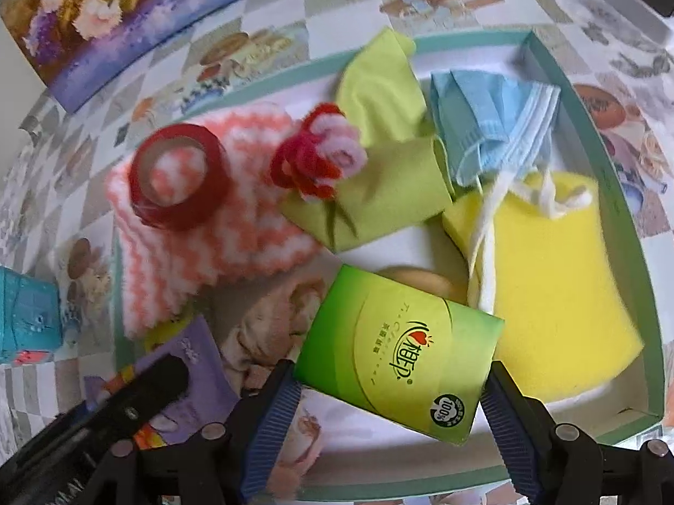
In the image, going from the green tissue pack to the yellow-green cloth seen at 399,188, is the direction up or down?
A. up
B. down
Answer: A
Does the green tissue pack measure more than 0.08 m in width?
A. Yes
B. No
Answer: B
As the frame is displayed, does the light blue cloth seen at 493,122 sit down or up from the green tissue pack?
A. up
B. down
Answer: A
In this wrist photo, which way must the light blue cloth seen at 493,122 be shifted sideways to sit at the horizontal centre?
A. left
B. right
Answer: A
